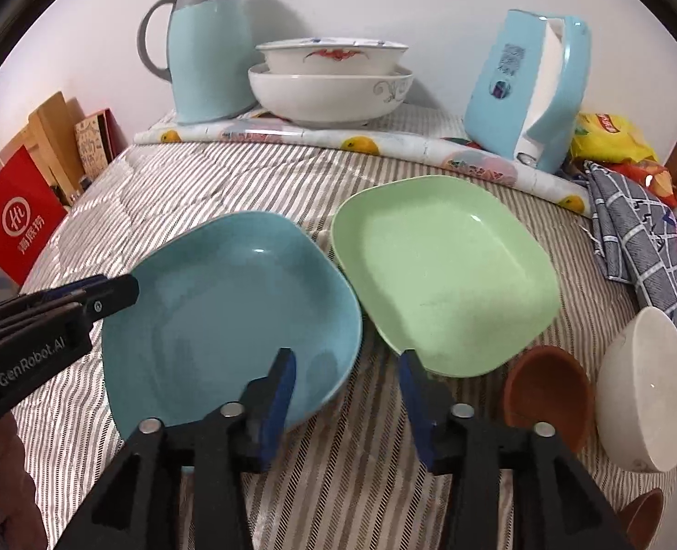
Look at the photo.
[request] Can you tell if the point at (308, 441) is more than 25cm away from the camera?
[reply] no
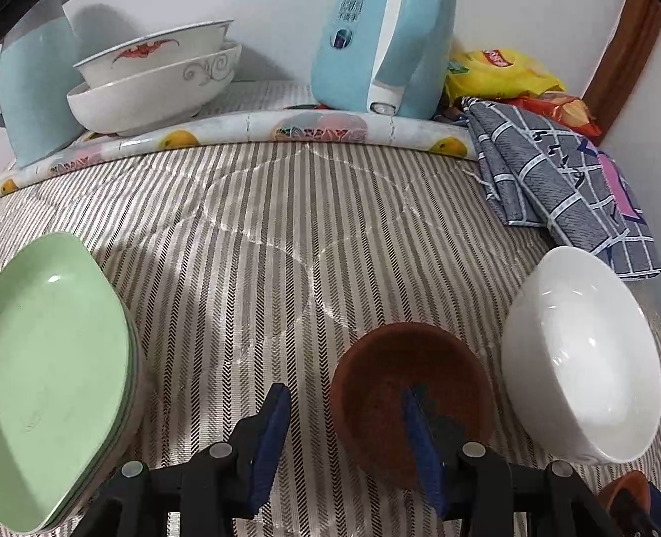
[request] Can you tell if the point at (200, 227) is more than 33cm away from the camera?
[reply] no
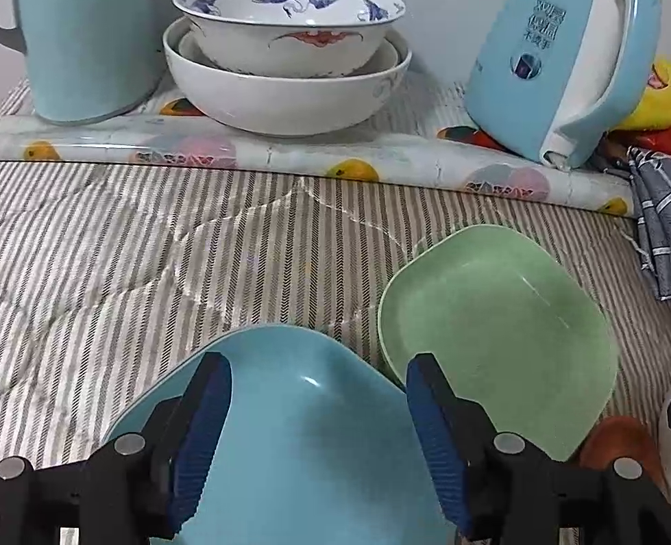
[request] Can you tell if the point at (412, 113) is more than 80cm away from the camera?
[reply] no
